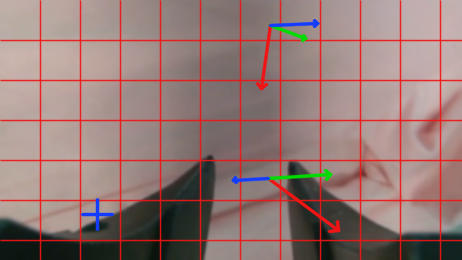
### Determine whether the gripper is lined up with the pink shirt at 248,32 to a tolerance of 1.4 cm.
No.

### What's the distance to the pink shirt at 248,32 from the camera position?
About 16.4 cm.

